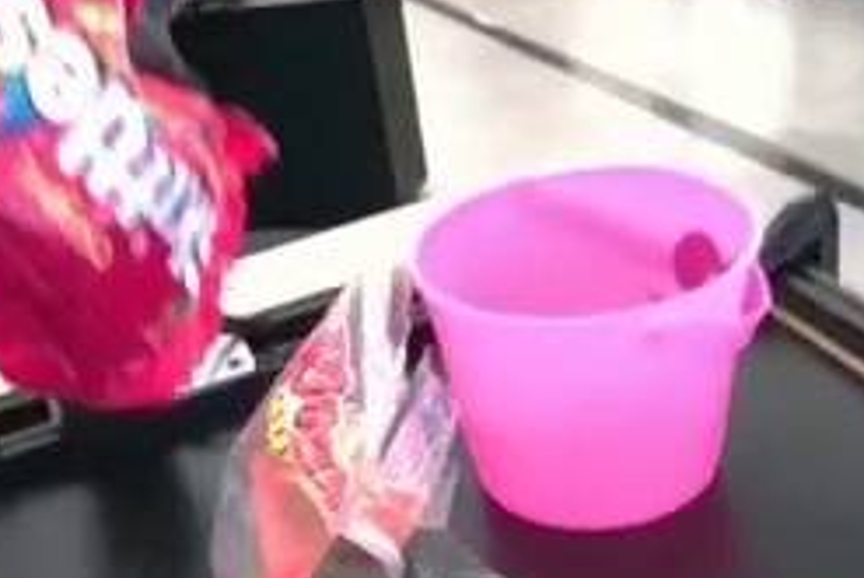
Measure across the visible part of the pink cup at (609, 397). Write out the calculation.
Real size: about 17.0 cm
Edge pixels: (573, 175), (631, 524)
Apparent size = sqrt((631 - 573)^2 + (524 - 175)^2) = 354 px
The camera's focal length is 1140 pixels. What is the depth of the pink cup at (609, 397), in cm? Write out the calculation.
Distance = focal length * real size / apparent size = 1140 * 17.0 / 354 = 54.7 cm
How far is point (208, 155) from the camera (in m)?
0.163
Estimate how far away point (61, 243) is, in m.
0.146
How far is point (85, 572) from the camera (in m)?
0.555
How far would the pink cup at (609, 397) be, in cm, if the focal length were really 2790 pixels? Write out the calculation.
Distance = focal length * real size / apparent size = 2790 * 17.0 / 354 = 134.0 cm
